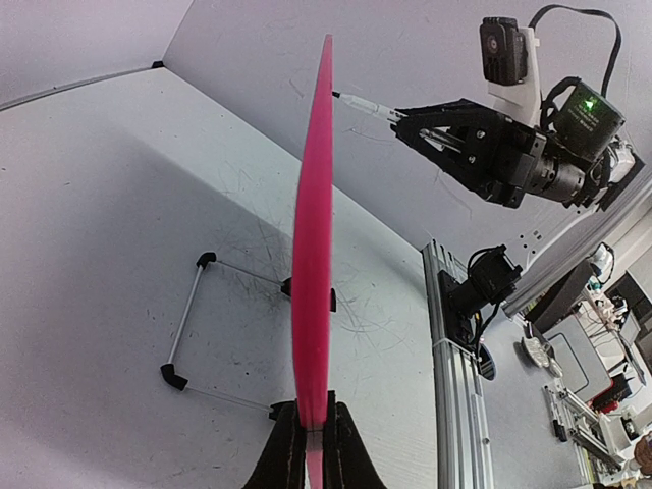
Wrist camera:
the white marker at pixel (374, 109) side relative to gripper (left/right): right
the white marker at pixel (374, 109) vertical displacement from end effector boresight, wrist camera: 6.9 centimetres up
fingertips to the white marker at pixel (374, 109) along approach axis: 19.2 centimetres
